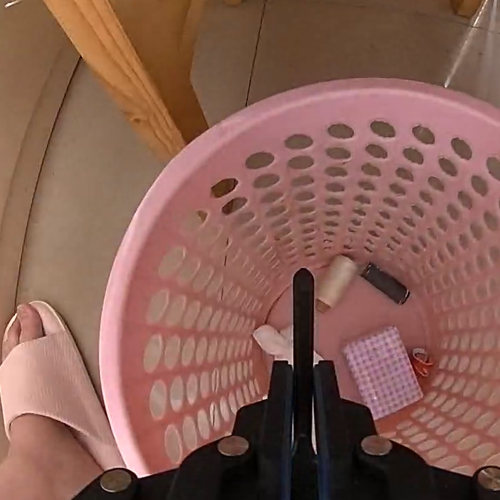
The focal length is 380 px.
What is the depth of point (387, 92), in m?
0.153
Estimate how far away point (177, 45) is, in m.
0.193
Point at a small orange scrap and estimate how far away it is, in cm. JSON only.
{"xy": [423, 359], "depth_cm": 33.7}
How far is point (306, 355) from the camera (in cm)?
11.6
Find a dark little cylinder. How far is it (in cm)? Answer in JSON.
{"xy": [385, 283], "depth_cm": 34.9}
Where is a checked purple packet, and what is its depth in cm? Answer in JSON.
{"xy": [382, 371], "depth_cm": 32.2}
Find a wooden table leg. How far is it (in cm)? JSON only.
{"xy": [115, 34], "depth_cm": 12.5}
